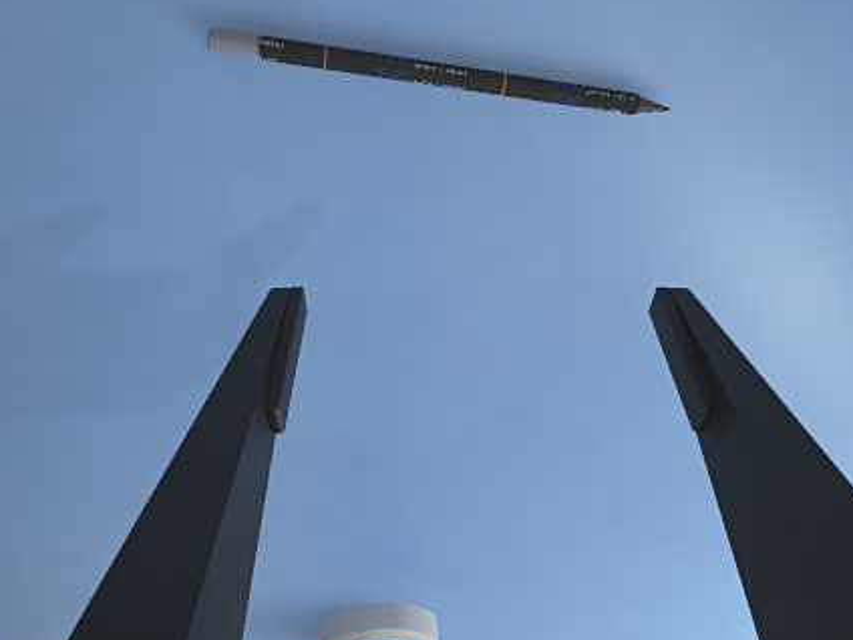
1. Is the surface at x=73, y=467 positioned to the left or right of the gripper in this frame?
left
2. What lateral offset separates the pen from the gripper's fingertips, in centimetres? Roughly is fine. Say it as you would aloud.
one centimetre left
3. Depth of the pen from the viewer, in centimetres? Roughly is fine. Say it as you would aloud.
nineteen centimetres
4. How much farther forward along the approach axis is the surface at x=73, y=467 than the fingertips, in centimetres? Roughly is fine. Say it as you would aloud.
ten centimetres
